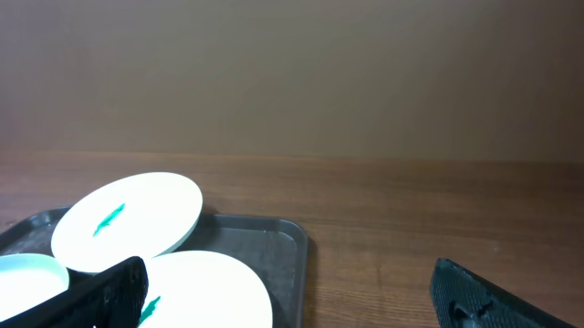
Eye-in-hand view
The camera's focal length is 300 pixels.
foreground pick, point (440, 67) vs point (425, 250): point (425, 250)
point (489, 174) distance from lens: 54.2 cm
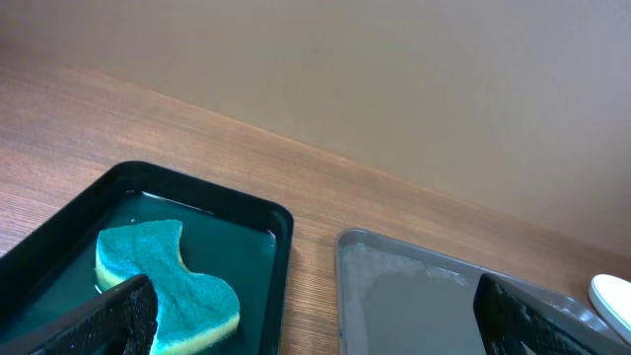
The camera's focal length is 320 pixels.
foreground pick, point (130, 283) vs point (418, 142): point (130, 283)
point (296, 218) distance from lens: 41.4 cm
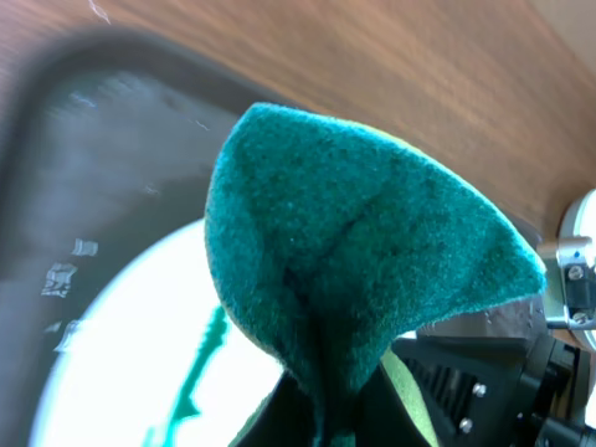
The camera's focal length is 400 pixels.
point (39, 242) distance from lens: 16.6 cm
